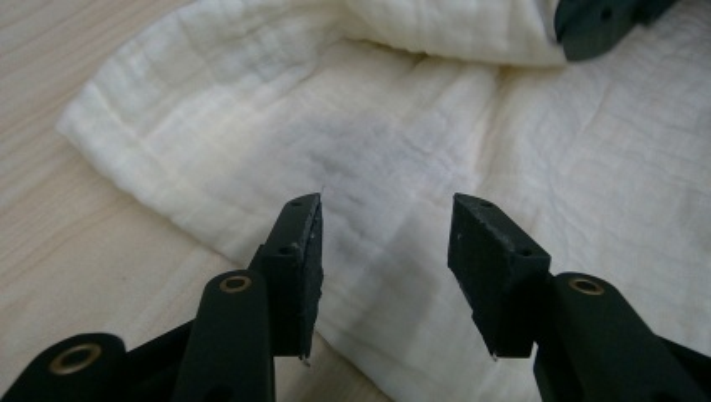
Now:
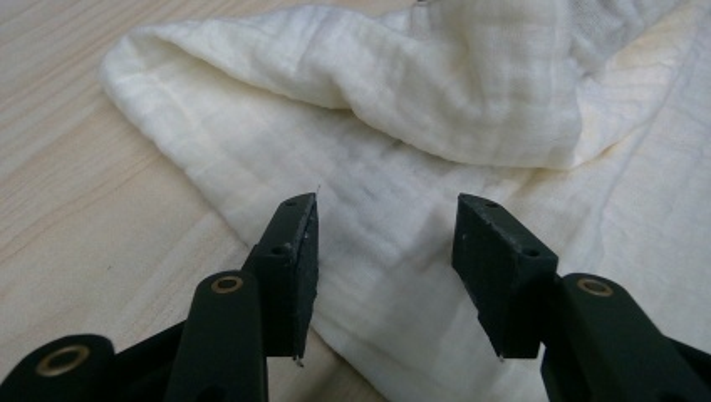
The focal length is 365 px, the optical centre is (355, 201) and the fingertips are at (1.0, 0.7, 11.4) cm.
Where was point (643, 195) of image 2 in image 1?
[597, 200]
